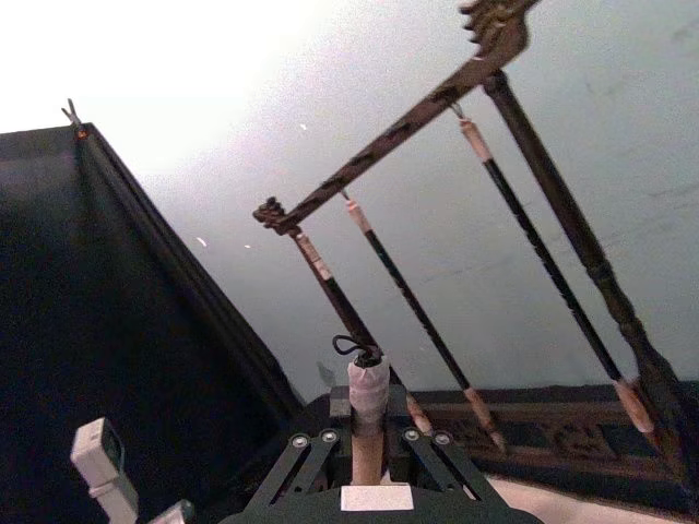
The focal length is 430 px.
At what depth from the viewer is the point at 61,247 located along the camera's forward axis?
944 millimetres

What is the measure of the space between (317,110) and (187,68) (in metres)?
0.29

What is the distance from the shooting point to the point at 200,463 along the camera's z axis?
3.120ft

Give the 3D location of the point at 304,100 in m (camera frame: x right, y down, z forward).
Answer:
(-0.056, -0.211, 0.559)

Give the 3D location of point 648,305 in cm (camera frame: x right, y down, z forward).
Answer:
(28.2, 4.0, 39.9)

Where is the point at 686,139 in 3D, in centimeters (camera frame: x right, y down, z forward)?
(25.2, -9.2, 31.7)

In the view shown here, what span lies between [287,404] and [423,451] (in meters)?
1.03

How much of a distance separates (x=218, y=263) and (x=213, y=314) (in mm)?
139

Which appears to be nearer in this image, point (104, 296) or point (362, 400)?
point (362, 400)

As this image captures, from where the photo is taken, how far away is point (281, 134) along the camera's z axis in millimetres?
622

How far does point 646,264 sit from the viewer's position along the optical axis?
0.38m

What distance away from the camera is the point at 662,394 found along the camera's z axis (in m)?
0.25

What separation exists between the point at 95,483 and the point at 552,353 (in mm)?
485

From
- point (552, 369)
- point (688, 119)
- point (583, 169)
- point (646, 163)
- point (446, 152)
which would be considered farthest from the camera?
point (552, 369)

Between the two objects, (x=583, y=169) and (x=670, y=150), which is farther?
(x=583, y=169)

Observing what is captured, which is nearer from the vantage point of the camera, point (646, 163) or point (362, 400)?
point (362, 400)

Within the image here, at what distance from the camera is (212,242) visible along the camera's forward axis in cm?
97.7

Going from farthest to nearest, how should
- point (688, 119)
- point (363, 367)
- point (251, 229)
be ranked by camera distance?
1. point (251, 229)
2. point (688, 119)
3. point (363, 367)

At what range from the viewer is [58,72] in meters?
1.07

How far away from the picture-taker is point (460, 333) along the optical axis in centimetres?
59.2

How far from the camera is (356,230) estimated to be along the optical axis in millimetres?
622

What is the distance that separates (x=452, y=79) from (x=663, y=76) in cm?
18.1

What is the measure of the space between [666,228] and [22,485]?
3.468ft
